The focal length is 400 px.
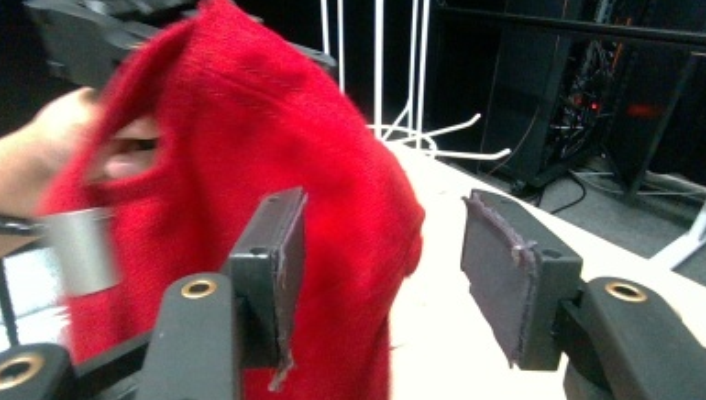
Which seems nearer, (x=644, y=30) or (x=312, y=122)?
(x=312, y=122)

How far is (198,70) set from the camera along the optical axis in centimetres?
12.9

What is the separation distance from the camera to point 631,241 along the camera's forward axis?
1.549m

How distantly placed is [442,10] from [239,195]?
62.38 inches

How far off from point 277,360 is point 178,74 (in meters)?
0.100

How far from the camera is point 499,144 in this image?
1780 millimetres

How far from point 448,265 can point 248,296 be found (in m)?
0.480

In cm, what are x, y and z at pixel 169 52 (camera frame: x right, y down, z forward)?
(-6.1, -4.9, 13.1)

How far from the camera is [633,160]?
164.6cm

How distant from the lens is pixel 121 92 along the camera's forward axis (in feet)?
0.424

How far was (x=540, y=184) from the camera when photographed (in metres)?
1.794

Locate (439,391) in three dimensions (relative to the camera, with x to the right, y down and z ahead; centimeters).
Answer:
(8.0, 17.9, 37.0)

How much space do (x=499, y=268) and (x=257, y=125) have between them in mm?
93

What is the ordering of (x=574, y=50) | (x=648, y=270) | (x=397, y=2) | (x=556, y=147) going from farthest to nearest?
(x=556, y=147) → (x=574, y=50) → (x=397, y=2) → (x=648, y=270)

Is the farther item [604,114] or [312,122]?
[604,114]

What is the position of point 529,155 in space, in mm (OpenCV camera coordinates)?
(758, -193, 1728)

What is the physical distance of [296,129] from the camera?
0.140 metres

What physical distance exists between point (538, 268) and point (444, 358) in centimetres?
36.7

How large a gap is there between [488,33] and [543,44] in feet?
0.686

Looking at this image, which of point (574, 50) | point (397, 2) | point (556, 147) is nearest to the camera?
point (397, 2)

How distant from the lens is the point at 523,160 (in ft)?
5.758

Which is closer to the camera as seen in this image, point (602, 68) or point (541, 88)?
point (541, 88)

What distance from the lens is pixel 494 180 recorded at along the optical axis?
1873mm
